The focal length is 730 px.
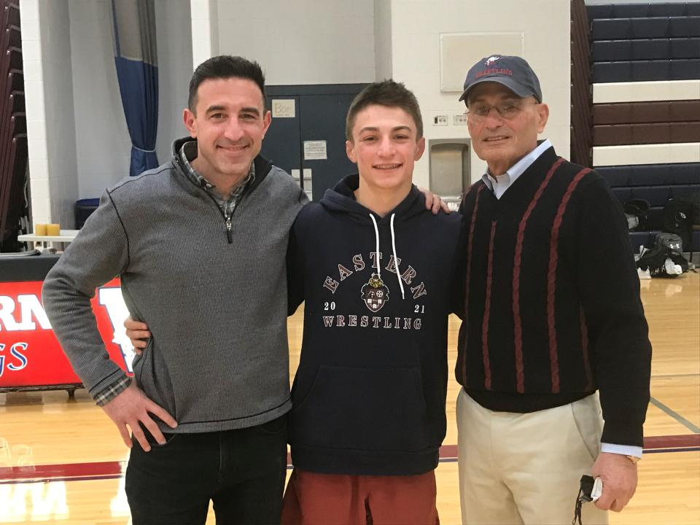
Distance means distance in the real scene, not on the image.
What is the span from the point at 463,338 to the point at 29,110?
722 centimetres

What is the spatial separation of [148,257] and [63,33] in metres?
7.81

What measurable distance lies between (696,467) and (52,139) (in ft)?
23.3

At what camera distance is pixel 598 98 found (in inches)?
395

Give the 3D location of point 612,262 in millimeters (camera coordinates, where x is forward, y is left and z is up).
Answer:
(1707, -611, 1)

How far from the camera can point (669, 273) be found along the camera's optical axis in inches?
363

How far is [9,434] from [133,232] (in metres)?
3.18

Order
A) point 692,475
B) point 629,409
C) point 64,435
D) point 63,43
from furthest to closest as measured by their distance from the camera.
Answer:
point 63,43 → point 64,435 → point 692,475 → point 629,409

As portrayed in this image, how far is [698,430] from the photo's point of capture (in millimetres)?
4215

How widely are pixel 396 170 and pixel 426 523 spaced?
0.90 metres

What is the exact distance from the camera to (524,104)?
1.87 metres

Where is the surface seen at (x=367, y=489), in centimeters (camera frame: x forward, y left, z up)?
(187, -5, -58)

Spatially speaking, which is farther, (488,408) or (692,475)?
(692,475)

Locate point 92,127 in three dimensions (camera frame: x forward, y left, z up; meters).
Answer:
(9.02, 3.17, 1.66)

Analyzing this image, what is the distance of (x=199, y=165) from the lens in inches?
74.0

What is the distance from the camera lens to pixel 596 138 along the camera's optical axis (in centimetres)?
1008

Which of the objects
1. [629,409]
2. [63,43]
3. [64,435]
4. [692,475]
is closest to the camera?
[629,409]

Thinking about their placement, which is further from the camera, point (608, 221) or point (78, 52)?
point (78, 52)

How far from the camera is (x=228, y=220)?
182 centimetres

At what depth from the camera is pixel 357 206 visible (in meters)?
1.88

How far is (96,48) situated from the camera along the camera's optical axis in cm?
893

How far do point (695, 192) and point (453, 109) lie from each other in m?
4.01

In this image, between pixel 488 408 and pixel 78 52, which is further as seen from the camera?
pixel 78 52
